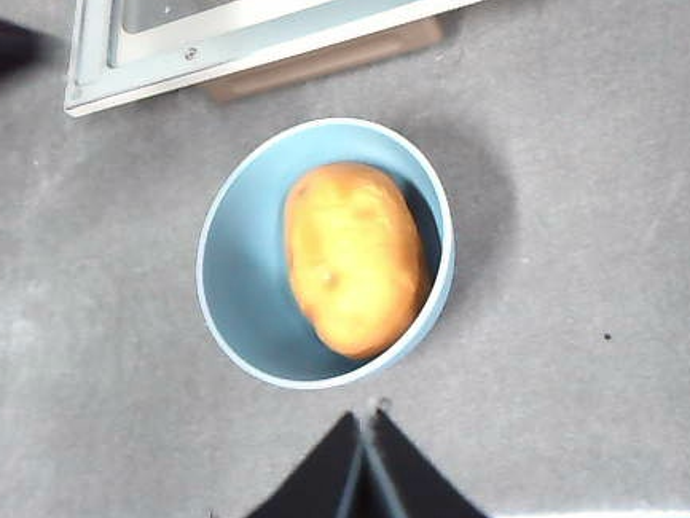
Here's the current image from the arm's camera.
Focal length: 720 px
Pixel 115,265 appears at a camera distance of 0.421 m.
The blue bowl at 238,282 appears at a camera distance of 0.341 m.
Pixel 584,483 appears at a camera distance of 0.290 m.
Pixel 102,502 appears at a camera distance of 0.382 m.
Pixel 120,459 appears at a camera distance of 0.384 m.
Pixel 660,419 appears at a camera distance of 0.284 m.
